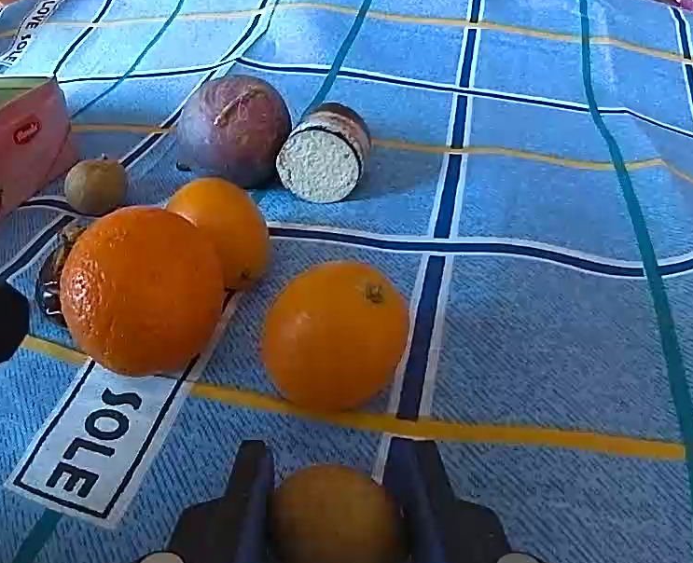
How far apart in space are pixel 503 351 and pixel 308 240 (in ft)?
0.274

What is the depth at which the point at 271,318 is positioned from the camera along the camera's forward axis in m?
0.141

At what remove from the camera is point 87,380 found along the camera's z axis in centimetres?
15.5

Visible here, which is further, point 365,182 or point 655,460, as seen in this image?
point 365,182

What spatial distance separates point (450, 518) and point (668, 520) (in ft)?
0.217

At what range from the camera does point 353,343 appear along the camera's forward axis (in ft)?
0.425

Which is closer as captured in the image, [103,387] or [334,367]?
[334,367]

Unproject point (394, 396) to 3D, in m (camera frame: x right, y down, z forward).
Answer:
(0.013, 0.030, 0.150)

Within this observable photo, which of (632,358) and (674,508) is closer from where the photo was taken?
(674,508)

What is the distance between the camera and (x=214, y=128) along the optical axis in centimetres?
21.2

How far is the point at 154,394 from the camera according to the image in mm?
151

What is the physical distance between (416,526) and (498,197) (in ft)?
0.516

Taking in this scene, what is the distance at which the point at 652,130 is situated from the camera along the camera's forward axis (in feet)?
0.921

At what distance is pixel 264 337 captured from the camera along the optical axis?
0.143m

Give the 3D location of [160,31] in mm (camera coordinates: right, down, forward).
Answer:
(-142, -195, 397)

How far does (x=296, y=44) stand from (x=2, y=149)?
0.664 feet

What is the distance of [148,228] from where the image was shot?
14.6 cm

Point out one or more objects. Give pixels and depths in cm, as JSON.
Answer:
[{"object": "small yellow-brown fruit", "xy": [338, 528], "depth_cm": 9.6}]
